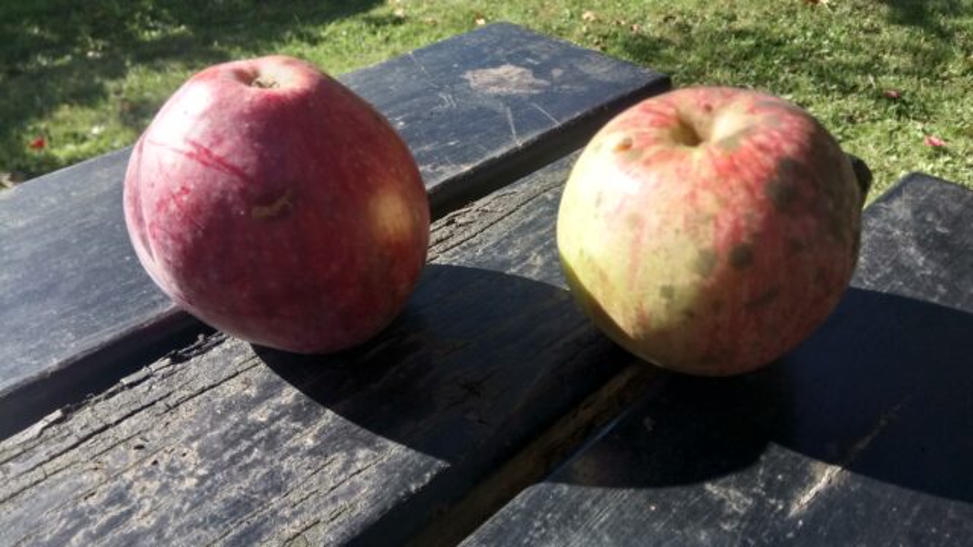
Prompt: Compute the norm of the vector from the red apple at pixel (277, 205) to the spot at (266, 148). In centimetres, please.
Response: 1.5 cm

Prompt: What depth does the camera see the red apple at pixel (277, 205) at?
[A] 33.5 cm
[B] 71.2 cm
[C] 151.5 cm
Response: A

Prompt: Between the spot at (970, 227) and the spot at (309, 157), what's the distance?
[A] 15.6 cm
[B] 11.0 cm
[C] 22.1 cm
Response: C

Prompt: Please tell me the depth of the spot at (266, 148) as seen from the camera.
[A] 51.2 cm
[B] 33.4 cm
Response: B

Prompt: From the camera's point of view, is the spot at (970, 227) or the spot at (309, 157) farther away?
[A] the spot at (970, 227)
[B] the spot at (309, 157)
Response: A

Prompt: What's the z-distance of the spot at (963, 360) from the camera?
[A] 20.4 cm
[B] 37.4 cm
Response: B

